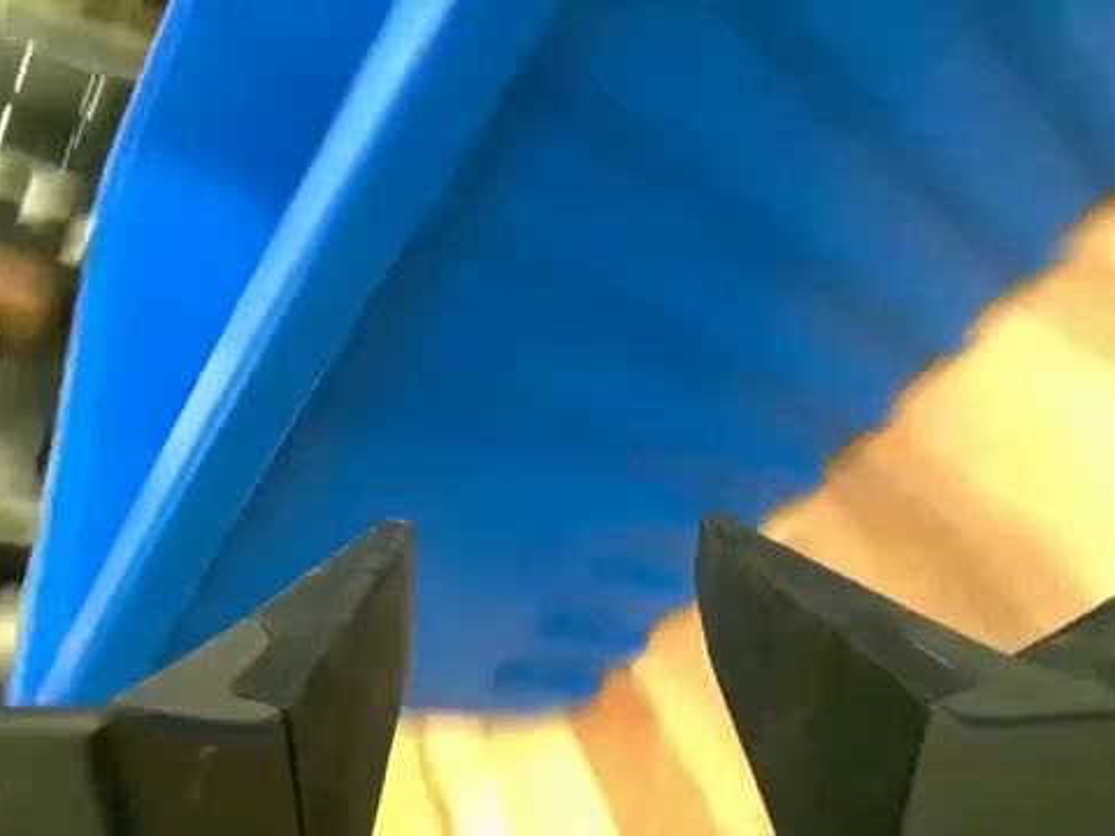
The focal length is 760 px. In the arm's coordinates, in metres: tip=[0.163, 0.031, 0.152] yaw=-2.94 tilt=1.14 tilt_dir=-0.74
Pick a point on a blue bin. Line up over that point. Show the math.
Blue bin: pixel (542, 256)
Where the gripper would land: (1027, 659)
Offset right in the picture ~ -0.014 m
Offset up in the picture ~ 0.066 m
Picture right, in the arm's axes = (cos(yaw), sin(yaw)) = (cos(-2.94), sin(-2.94)) = (-0.980, -0.200)
Picture up, in the arm's axes = (-sin(yaw), cos(yaw)) = (0.200, -0.980)
Move = offset right * picture right + offset up * picture up = -0.014 * (-0.980, -0.200) + 0.066 * (0.200, -0.980) = (0.027, -0.062) m
New position = tip + move = (0.163, 0.031) + (0.027, -0.062) = (0.190, -0.031) m
Length of the move = sqrt(0.027**2 + (-0.062)**2) = 0.068 m
Already lined up (within 0.02 m)? 0.068 >= 0.02, so no
